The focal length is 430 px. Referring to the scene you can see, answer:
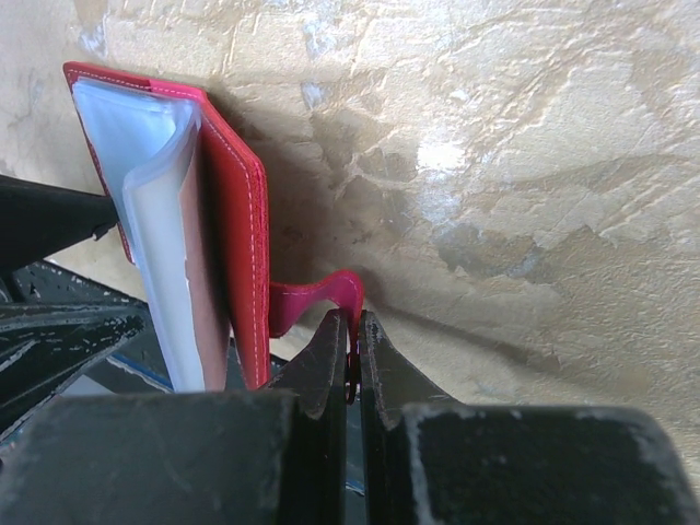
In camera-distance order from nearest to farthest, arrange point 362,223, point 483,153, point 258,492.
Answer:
point 258,492 < point 483,153 < point 362,223

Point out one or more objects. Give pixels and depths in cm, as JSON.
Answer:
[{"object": "small red tab strap", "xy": [330, 294], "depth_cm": 15.7}]

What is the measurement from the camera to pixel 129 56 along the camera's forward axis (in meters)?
0.167

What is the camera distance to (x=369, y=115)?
12.7 centimetres

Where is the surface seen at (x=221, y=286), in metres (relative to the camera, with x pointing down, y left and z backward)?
(0.006, 0.048, -0.149)

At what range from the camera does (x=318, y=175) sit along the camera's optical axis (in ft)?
0.480

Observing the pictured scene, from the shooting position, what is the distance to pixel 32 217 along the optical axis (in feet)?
0.633

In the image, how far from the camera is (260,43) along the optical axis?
0.134m

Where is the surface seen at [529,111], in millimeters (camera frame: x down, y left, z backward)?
(-38, -42, -104)

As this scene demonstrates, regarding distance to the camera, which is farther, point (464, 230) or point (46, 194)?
point (46, 194)

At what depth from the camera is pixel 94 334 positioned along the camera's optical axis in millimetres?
157

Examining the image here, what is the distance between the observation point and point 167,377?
286mm

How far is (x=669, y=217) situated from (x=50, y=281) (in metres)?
0.380

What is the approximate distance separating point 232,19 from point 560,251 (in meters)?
0.122

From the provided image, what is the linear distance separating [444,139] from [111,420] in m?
0.107

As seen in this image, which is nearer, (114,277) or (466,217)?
(466,217)

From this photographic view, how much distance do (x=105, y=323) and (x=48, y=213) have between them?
0.077 m

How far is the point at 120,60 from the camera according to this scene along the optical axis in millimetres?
171
